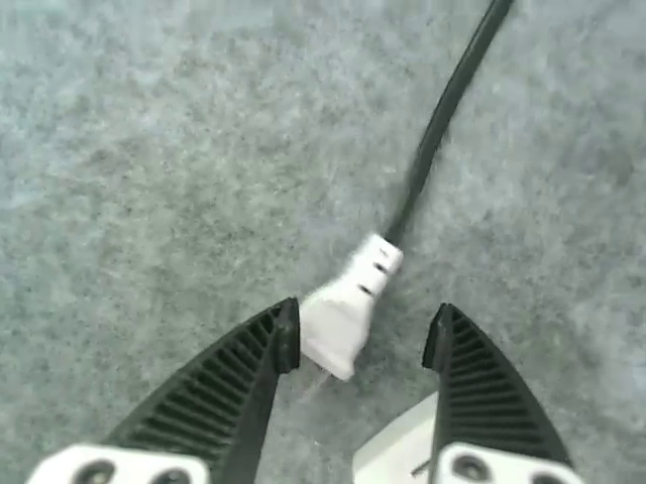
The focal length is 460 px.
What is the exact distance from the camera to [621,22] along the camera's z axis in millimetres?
131

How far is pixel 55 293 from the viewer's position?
0.14m

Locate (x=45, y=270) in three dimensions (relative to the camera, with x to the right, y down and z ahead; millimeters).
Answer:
(-80, 10, 136)

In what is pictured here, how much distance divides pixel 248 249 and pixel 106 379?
0.189 feet

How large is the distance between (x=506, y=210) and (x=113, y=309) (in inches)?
4.68

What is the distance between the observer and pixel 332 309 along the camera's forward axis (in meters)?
0.13

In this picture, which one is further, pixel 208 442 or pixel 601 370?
pixel 601 370

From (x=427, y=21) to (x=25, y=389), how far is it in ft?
0.53

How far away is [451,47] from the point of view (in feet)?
0.43

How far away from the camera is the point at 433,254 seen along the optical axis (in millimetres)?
134

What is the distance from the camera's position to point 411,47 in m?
0.13

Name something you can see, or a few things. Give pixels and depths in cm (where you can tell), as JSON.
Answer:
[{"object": "black cord", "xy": [444, 121]}, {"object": "white two-prong plug", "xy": [353, 292], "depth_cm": 12.7}]

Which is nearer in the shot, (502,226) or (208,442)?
(208,442)

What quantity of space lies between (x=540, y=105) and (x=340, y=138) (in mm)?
58

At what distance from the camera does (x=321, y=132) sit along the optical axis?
0.436 ft

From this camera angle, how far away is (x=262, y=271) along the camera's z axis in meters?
0.14

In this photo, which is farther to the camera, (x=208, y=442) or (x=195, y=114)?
(x=195, y=114)

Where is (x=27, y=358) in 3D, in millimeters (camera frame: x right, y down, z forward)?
(-87, 36, 137)
